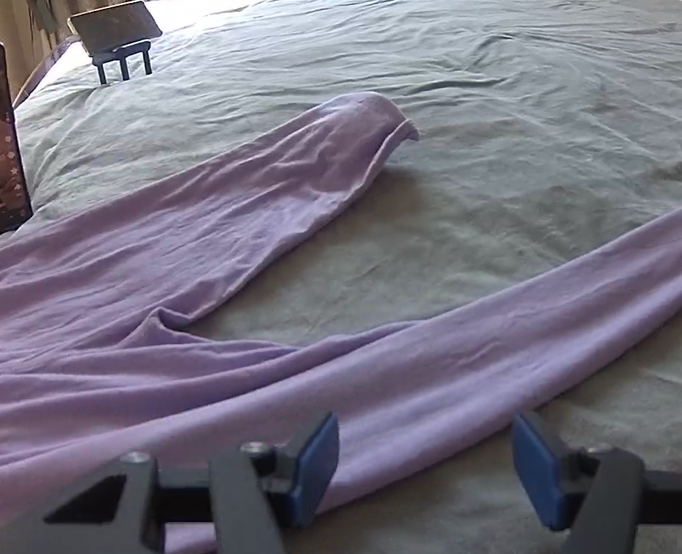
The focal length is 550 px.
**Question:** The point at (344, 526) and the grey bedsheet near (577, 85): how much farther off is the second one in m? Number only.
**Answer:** 0.339

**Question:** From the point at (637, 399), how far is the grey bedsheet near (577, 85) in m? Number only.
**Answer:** 0.418

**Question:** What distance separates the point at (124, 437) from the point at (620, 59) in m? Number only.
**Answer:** 0.669

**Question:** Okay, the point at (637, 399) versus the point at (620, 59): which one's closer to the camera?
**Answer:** point at (637, 399)

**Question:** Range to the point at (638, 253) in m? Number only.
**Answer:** 0.253

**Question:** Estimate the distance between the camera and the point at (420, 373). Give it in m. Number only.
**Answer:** 0.209

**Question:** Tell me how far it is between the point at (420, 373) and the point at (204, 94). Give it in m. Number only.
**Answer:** 0.478

